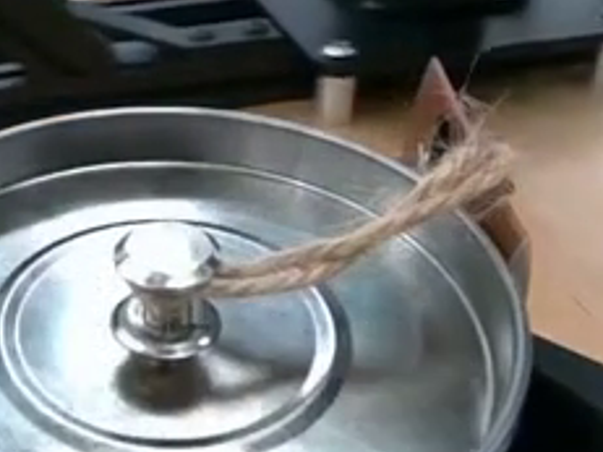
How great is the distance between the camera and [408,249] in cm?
11.3

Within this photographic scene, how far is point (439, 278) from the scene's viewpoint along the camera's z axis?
0.358ft

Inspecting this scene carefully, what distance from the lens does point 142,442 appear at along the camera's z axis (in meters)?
0.084

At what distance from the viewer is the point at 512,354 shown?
96 millimetres

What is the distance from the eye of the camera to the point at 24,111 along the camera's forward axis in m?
0.284

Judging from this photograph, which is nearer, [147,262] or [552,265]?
[147,262]

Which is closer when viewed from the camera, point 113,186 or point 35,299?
point 35,299

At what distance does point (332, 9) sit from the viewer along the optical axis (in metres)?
0.330

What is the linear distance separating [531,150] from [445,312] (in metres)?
0.207

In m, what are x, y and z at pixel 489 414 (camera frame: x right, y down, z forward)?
(0.018, 0.019, 0.094)

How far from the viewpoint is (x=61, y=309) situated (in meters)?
0.097

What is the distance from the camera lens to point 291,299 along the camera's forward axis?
0.338 feet

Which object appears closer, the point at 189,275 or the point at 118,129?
the point at 189,275

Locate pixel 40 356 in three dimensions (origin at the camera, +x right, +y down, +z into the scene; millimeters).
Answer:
(-28, 14, 90)

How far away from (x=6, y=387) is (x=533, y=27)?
0.277 m

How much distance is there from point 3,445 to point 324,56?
0.233 m

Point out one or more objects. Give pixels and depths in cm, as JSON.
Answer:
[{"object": "silver tin", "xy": [178, 372], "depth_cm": 9.1}]

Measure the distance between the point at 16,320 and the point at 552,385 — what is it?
2.24 inches
